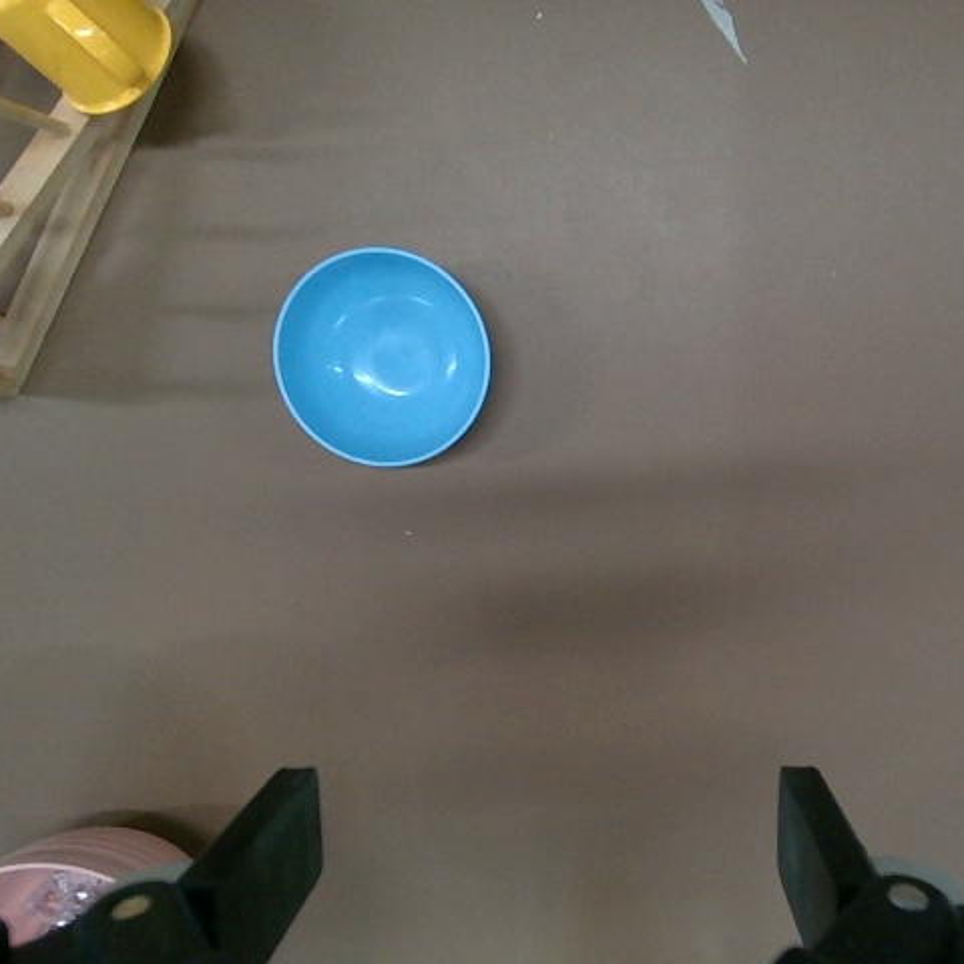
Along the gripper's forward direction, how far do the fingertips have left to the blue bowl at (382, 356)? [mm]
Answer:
366
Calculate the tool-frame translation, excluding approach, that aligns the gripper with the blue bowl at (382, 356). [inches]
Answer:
5.4 left; 4.7 up
